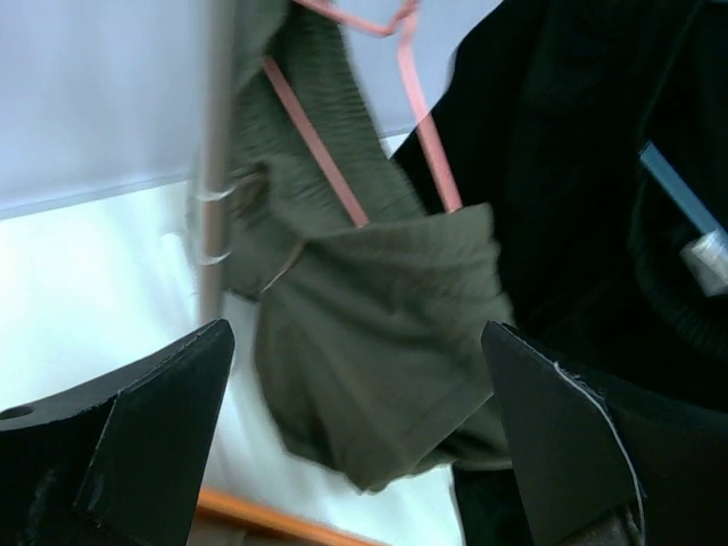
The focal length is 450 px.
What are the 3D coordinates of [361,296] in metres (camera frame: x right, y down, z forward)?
(-0.003, 0.012, 0.275)

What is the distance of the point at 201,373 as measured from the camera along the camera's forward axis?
4.78 inches

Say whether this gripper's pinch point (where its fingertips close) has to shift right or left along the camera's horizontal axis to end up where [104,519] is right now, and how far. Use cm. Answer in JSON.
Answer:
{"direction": "left", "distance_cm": 4.4}

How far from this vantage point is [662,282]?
0.249 m

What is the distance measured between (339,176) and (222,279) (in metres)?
0.124

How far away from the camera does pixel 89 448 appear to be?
0.237 feet

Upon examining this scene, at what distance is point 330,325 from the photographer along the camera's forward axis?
0.305 meters

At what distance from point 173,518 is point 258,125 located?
0.251 metres

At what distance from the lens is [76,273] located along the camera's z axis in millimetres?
542

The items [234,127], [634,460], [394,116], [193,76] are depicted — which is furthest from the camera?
[394,116]

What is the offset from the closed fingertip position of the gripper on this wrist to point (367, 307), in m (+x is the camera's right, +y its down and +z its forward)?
(0.003, -0.001, 0.123)

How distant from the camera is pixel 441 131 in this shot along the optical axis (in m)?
0.343

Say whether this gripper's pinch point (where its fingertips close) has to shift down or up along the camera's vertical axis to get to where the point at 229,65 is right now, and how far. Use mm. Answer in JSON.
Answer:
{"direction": "up", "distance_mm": 113}

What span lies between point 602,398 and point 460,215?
140 millimetres

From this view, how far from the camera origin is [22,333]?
1.617ft

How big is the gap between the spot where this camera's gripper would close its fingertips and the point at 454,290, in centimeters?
8.7

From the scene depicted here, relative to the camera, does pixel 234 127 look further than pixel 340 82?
No

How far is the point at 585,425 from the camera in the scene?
8.5 cm

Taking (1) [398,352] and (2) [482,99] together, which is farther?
(2) [482,99]

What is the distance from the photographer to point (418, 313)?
24.4 cm

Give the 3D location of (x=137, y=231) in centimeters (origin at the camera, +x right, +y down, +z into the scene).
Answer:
(-30.6, -6.1, 58.9)

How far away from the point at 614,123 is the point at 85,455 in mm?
300

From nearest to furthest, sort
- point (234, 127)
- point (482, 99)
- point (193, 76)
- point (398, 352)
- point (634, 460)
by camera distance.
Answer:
point (634, 460)
point (234, 127)
point (398, 352)
point (482, 99)
point (193, 76)

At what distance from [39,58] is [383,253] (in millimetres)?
446

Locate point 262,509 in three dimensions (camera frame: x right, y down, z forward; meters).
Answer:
(-0.075, 0.168, 0.319)

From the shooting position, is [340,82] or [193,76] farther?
[193,76]

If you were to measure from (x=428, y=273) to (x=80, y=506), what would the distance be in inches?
7.04
